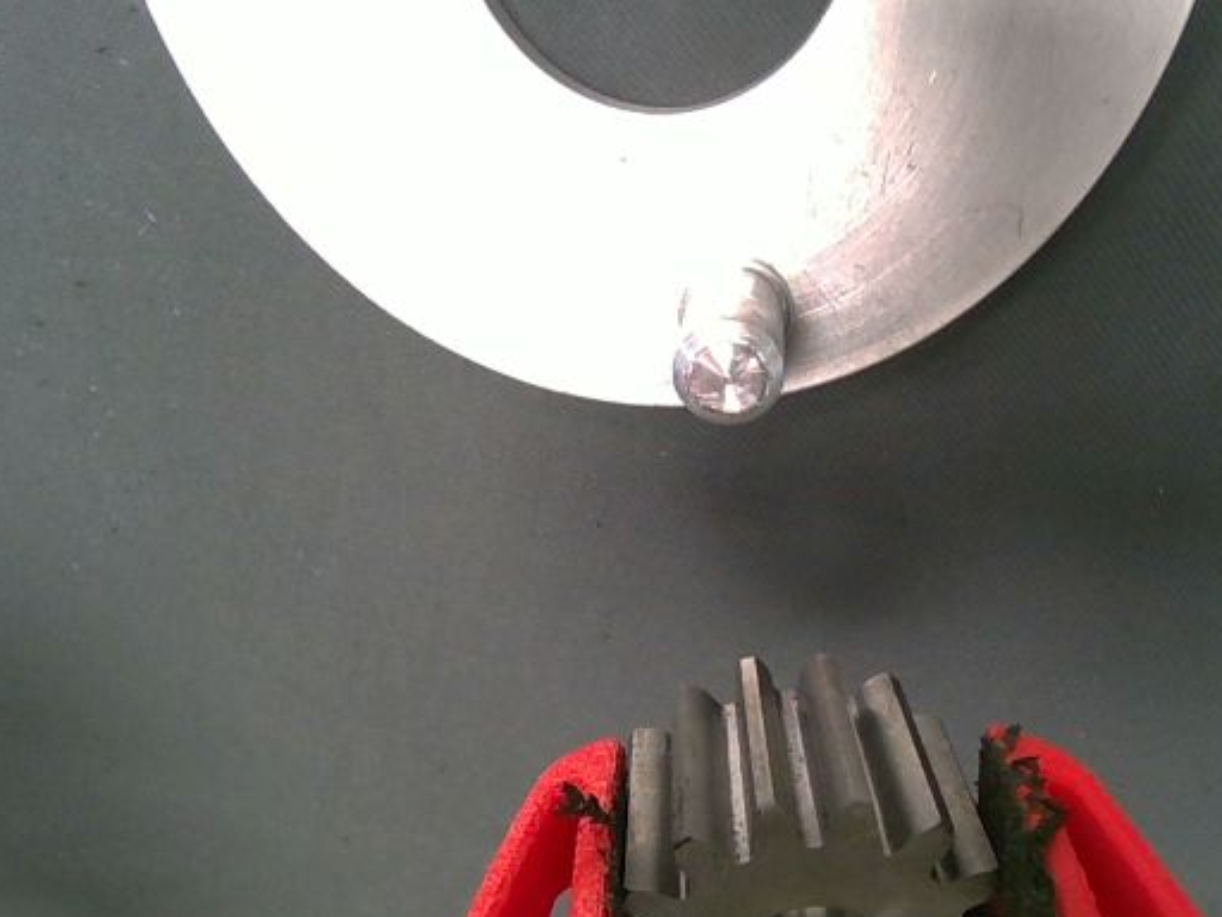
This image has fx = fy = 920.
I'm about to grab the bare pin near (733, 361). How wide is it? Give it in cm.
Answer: 1.4 cm.
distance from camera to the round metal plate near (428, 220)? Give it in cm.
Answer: 12.3 cm.
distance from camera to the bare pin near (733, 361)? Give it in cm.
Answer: 11.4 cm.
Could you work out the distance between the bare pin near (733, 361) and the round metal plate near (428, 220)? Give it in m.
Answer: 0.047 m.
